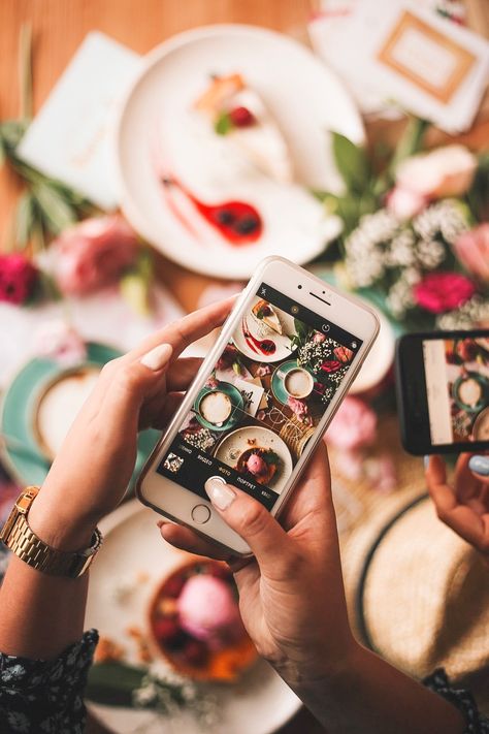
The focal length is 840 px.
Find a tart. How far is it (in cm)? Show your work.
Position in the image: (201, 623)
Edges: (182, 566), (221, 680)
Size in the image = √((221 − 182)² + (680 − 566)²) = 120 px
Actual size ≈ 10.6 cm
Depth = focal length × actual size ÷ size in the image = 840 × 10.6 ÷ 120 = 74.2 cm
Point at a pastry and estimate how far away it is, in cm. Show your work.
Position in the image: (247, 125)
Edges: (210, 82), (292, 180)
Size in the image = √((292 − 210)² + (180 − 82)²) = 128 px
Actual size ≈ 12.1 cm
Depth = focal length × actual size ÷ size in the image = 840 × 12.1 ÷ 128 = 79.4 cm
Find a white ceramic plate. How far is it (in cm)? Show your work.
Position in the image: (209, 157)
Edges: (207, 273), (253, 27)
Size in the image = √((253 − 207)² + (273 − 27)²) = 250 px
Actual size ≈ 23.9 cm
Depth = focal length × actual size ÷ size in the image = 840 × 23.9 ÷ 250 = 80.3 cm
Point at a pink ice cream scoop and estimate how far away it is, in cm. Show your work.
Position in the image: (209, 609)
Edges: (189, 578), (229, 639)
Size in the image = √((229 − 189)² + (639 − 578)²) = 73 px
Actual size ≈ 6.3 cm
Depth = focal length × actual size ÷ size in the image = 840 × 6.3 ÷ 73 = 72.5 cm
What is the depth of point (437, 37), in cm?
83.6
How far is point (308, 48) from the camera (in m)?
0.826
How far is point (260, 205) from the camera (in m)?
0.806
